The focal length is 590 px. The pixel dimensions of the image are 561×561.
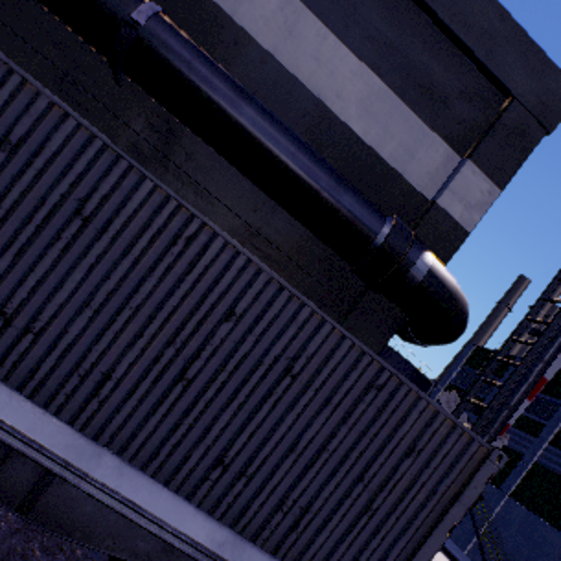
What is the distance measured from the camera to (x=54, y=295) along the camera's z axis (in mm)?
5562

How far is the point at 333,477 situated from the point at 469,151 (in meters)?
7.47

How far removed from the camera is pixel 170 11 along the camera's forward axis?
1032 centimetres

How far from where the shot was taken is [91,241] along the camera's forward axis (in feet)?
18.5

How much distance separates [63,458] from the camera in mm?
5432

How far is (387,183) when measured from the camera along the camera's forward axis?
11.1 m

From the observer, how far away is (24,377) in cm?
555

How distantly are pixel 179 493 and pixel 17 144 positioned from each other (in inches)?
143

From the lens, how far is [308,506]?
6.11 meters

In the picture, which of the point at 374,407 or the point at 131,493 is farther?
the point at 374,407

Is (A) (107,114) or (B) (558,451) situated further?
(B) (558,451)

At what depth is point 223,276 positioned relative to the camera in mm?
5854

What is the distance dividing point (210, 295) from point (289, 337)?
0.91 meters

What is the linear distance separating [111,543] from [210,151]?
6.84 meters

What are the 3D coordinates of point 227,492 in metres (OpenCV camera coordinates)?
(-0.55, 2.21, 5.94)

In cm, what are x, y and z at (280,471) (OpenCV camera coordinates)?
(0, 204, 603)

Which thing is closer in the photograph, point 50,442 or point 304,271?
point 50,442

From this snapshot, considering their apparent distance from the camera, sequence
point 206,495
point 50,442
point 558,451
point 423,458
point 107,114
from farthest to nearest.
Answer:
point 558,451, point 107,114, point 423,458, point 206,495, point 50,442

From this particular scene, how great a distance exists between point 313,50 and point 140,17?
10.8 ft

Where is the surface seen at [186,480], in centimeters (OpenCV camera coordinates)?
(-96, 207, 588)

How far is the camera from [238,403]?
592cm

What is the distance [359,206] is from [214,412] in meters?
4.81

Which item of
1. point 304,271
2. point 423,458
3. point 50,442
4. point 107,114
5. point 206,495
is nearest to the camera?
point 50,442
